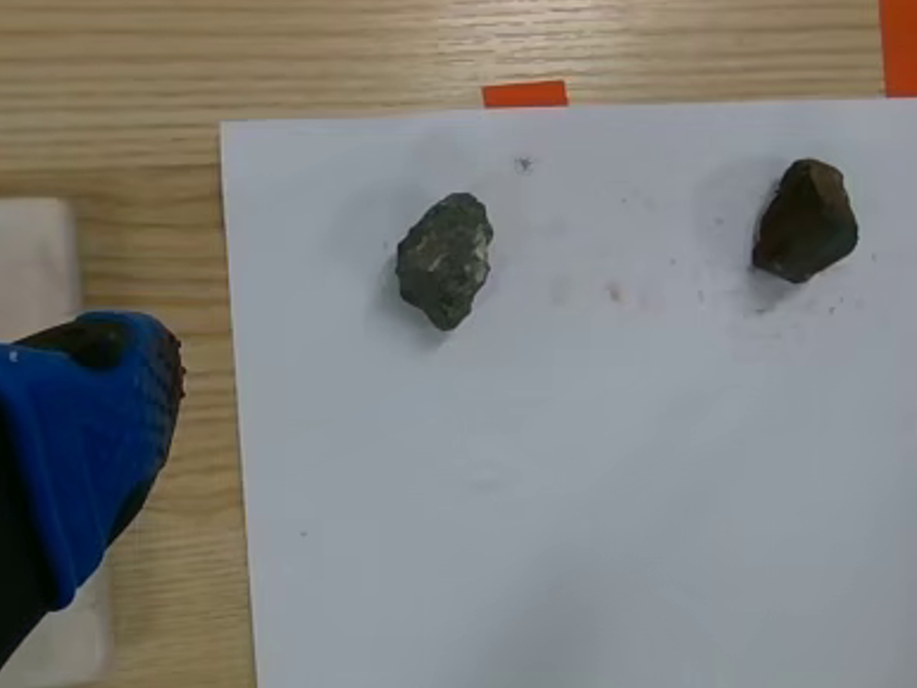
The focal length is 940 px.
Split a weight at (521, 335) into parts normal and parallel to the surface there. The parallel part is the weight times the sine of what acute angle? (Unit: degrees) 0
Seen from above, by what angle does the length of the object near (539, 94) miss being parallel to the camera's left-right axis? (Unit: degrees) 2
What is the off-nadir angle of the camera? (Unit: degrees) 9
